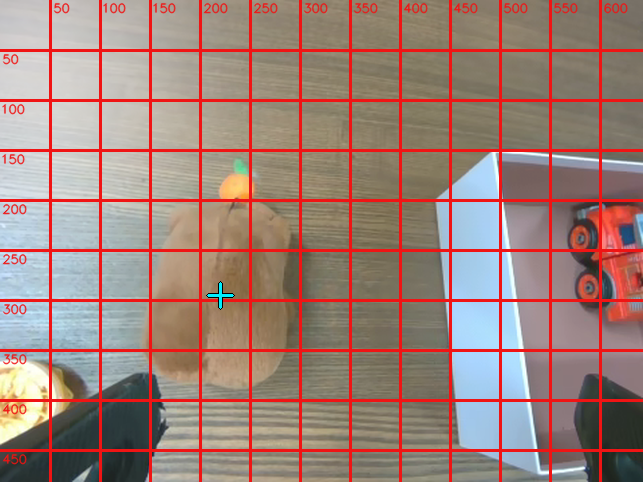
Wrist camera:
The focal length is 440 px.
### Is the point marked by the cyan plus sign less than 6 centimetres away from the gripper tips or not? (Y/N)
N

